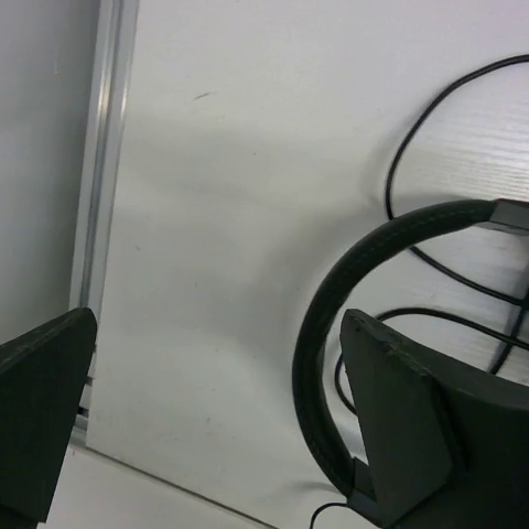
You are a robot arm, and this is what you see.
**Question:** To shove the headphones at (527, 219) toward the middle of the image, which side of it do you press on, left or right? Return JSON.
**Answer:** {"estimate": "right"}

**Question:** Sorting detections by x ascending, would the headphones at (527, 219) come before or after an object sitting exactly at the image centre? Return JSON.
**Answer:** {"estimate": "after"}

